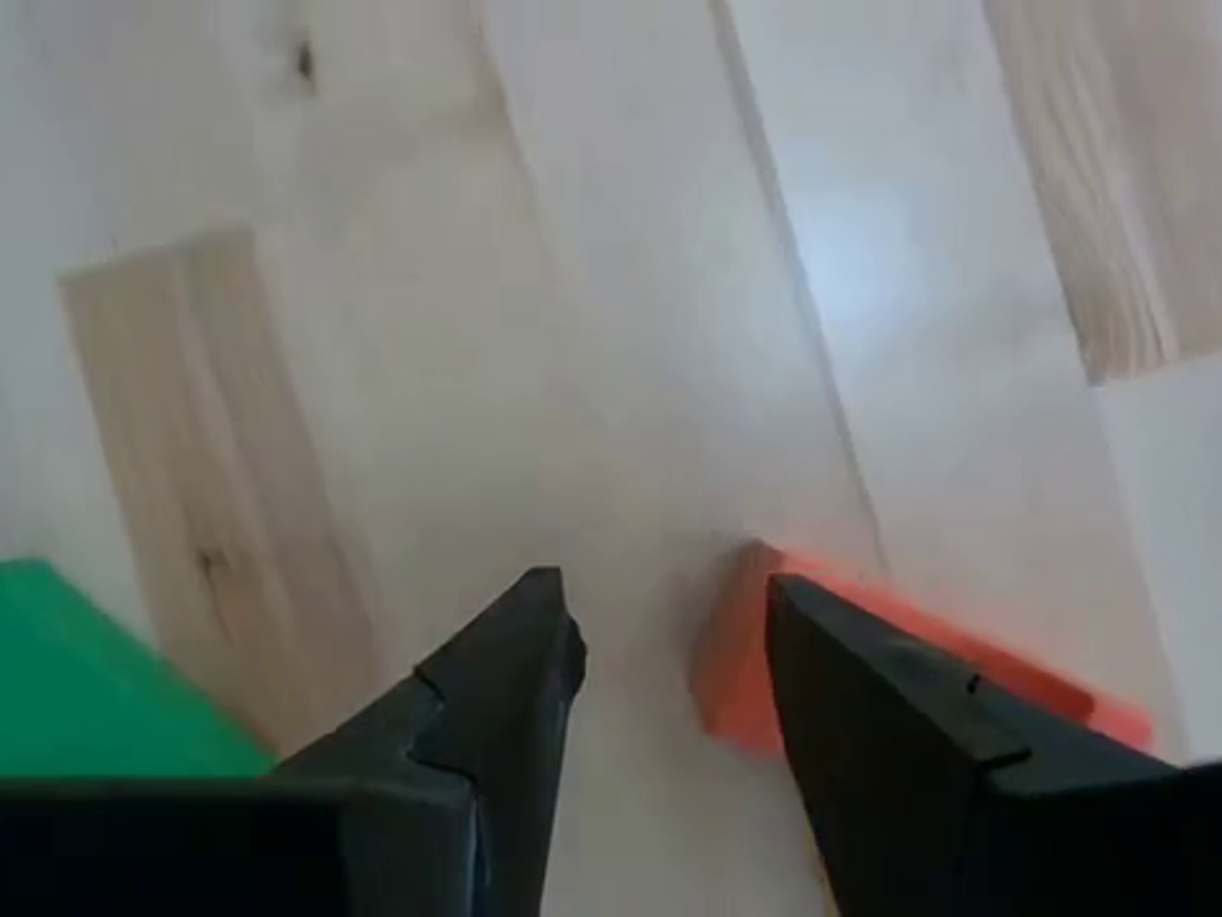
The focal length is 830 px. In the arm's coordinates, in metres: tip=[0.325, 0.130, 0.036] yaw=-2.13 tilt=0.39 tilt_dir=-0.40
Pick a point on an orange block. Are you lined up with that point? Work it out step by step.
Orange block: pixel (729, 678)
Going straight down, the gripper lands at: (667, 574)
Gap right in the picture ≈ 0.011 m
Gap up in the picture ≈ -0.018 m
Picture right, in the arm's axes = (cos(yaw), sin(yaw)) = (cos(-2.13), sin(-2.13)) = (-0.531, -0.848)
Picture up, in the arm's axes = (-sin(yaw), cos(yaw)) = (0.848, -0.531)
Move = gap right × picture right + gap up × picture up = 0.011 × (-0.531, -0.848) + (-0.018) × (0.848, -0.531) = (-0.021, 0.000) m
New position = tip + move = (0.325, 0.130) + (-0.021, 0.000) = (0.304, 0.130) m
Length of the move = √((-0.021)² + 0.000²) = 0.021 m
Lined up (within 0.02 m)? 0.021 ≥ 0.02, so no
